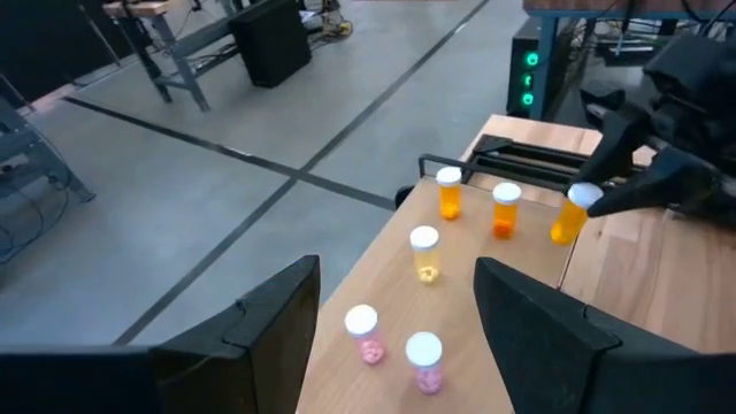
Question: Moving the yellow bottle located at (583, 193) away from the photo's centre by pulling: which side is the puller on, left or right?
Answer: Right

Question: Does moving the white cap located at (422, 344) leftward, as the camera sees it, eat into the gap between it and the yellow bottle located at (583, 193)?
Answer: No

